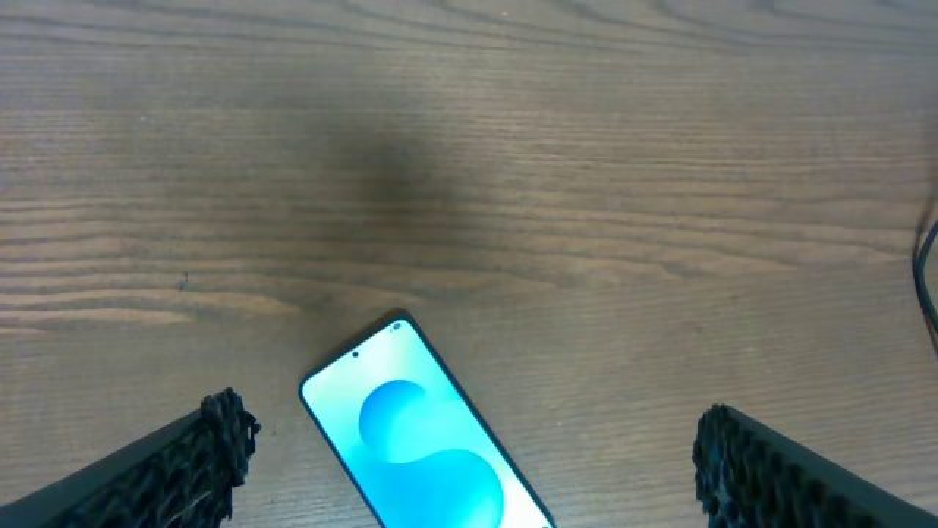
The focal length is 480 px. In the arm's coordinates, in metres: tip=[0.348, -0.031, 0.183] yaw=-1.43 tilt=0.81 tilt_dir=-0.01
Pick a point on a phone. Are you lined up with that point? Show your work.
Phone: pixel (428, 464)
Spot straight below the gripper: (418, 433)
Error right in the picture ≈ 0.006 m
Error up in the picture ≈ -0.016 m
Picture right, in the arm's axes = (cos(yaw), sin(yaw)) = (cos(-1.43), sin(-1.43)) = (0.140, -0.990)
Picture up, in the arm's axes = (-sin(yaw), cos(yaw)) = (0.990, 0.140)
Move = error right × picture right + error up × picture up = 0.006 × (0.140, -0.990) + (-0.016) × (0.990, 0.140) = (-0.015, -0.008) m
Goal = tip + move = (0.348, -0.031) + (-0.015, -0.008) = (0.333, -0.039) m
Distance to move = √((-0.015)² + (-0.008)²) = 0.017 m
Lined up (within 0.02 m)? 0.017 < 0.02, so yes
